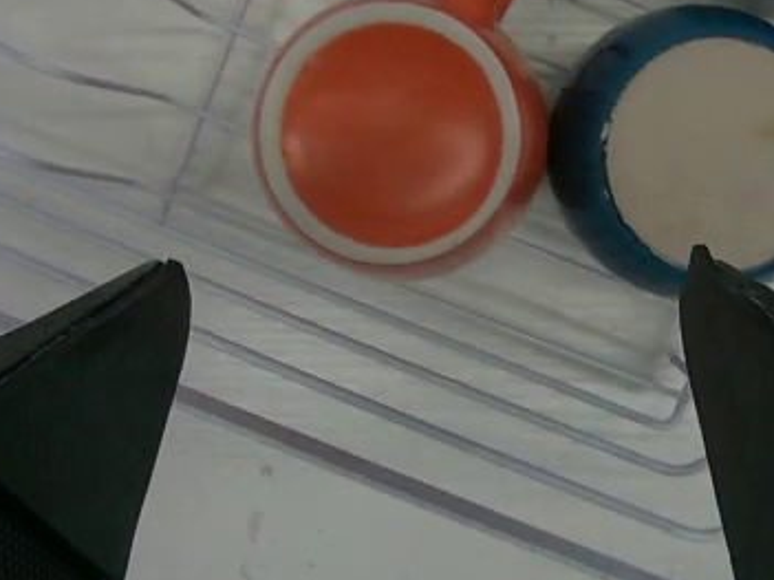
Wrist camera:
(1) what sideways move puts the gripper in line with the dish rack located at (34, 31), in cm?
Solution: 15.1 cm to the left
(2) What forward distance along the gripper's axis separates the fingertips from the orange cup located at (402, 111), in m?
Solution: 0.053 m
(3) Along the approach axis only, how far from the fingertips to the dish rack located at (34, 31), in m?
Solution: 0.170 m
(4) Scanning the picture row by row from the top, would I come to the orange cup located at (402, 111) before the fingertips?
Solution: yes
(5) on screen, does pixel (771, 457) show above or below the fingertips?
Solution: below
